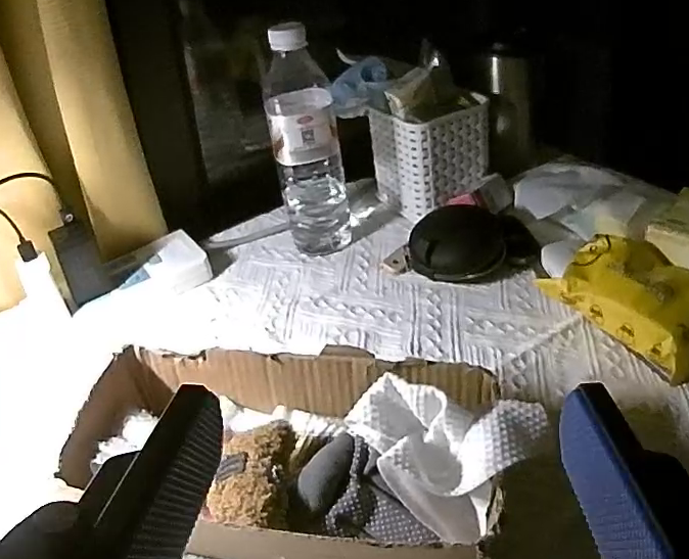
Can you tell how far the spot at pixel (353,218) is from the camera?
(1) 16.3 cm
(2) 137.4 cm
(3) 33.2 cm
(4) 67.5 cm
4

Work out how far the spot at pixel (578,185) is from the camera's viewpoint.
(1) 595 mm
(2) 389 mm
1

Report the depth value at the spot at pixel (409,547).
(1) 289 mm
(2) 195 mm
1

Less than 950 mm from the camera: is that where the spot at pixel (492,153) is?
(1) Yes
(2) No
1

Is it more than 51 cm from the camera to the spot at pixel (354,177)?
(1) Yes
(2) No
1

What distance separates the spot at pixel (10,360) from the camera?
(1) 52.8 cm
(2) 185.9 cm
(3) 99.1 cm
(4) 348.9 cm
1

